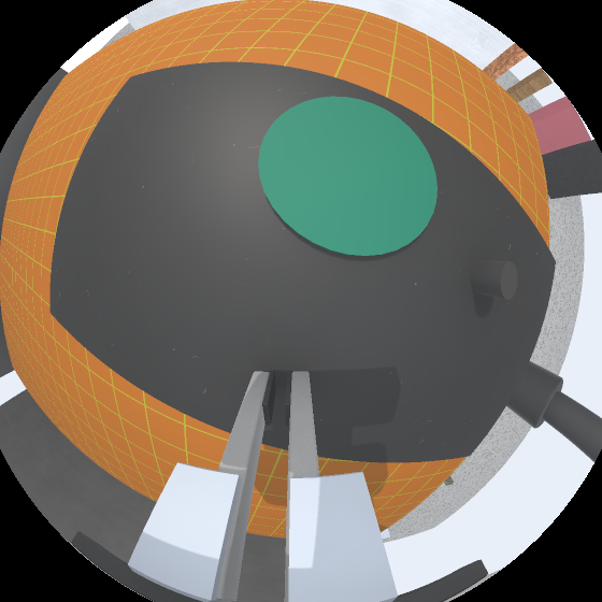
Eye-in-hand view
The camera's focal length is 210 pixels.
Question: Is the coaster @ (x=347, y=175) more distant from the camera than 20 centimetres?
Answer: no

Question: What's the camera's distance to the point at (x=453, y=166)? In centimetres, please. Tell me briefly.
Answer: Measured from the camera, the point at (x=453, y=166) is 8.8 centimetres away.

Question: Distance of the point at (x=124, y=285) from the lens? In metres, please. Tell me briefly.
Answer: From the viewpoint of this photo, the point at (x=124, y=285) is 0.096 metres away.

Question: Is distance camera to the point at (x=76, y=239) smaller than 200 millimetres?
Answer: yes

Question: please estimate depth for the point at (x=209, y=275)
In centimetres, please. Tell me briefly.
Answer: Seen from the camera, the point at (x=209, y=275) lies at a depth of 9.7 centimetres.

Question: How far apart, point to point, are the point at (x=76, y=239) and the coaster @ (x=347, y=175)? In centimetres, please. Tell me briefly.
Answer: The straight-line distance between the point at (x=76, y=239) and the coaster @ (x=347, y=175) is 19.5 centimetres.

